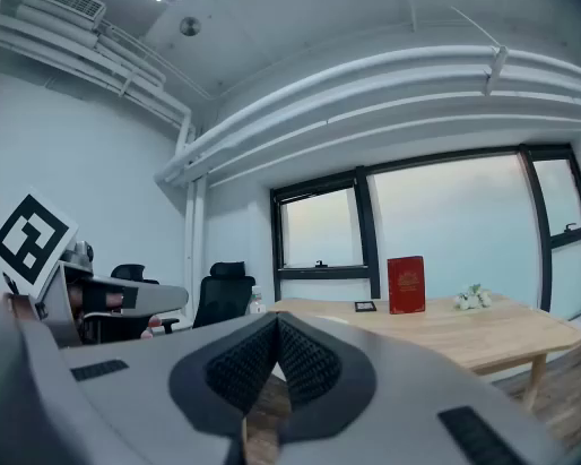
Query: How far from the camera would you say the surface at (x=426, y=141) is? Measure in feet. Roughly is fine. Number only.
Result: 3
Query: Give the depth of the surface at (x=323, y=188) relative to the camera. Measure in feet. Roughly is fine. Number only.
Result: 5
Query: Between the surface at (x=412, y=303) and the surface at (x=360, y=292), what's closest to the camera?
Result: surface at (x=412, y=303)
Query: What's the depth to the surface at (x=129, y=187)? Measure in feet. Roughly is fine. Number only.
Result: 4
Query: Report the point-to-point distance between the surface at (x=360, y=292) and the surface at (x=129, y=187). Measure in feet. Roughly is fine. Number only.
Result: 8
